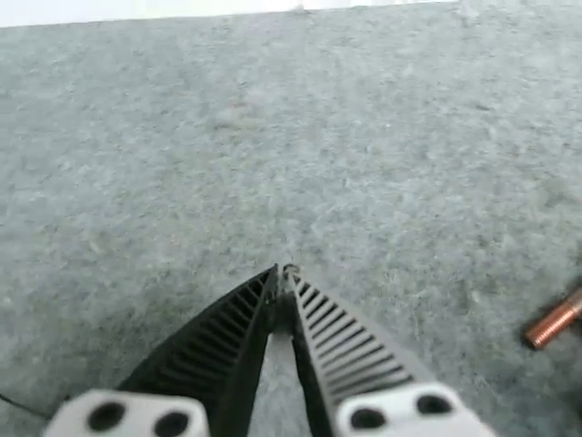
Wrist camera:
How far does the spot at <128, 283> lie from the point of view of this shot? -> 23.0 cm
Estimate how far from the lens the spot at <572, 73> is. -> 31.4 cm
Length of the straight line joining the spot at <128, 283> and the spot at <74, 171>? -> 11.1 cm
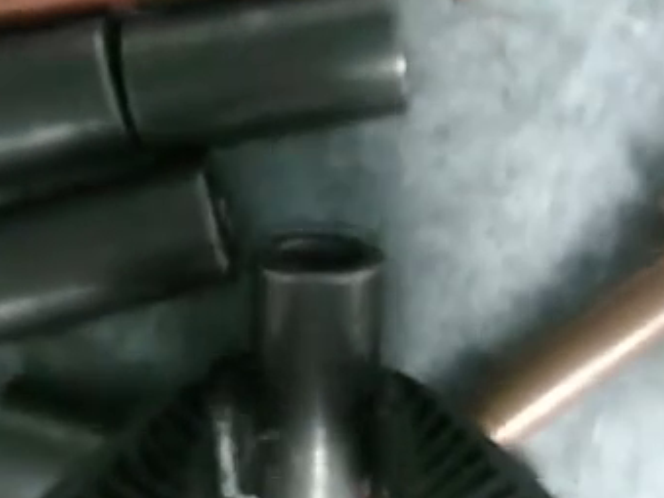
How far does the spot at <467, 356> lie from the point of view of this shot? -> 12.5 cm
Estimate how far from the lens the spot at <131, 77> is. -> 10.4 cm
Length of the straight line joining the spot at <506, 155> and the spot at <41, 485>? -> 7.5 cm
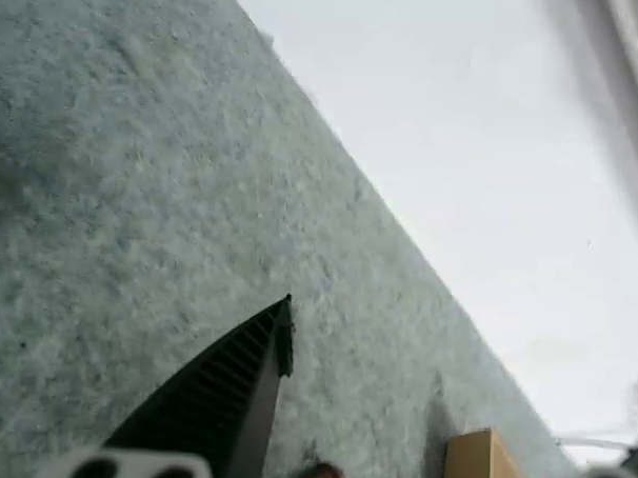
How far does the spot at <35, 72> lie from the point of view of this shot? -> 21.2 cm
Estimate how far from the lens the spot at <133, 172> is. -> 23.4 cm
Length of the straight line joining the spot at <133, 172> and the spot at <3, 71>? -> 6.6 cm
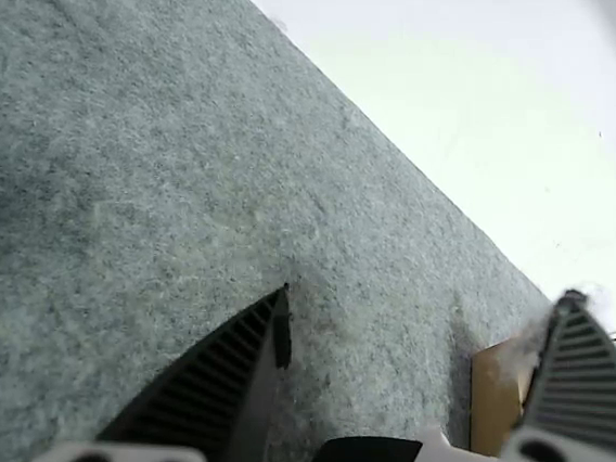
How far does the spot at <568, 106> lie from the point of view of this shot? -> 44.4 cm
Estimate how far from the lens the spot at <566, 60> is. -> 41.4 cm
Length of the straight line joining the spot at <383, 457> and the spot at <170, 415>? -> 11.4 cm
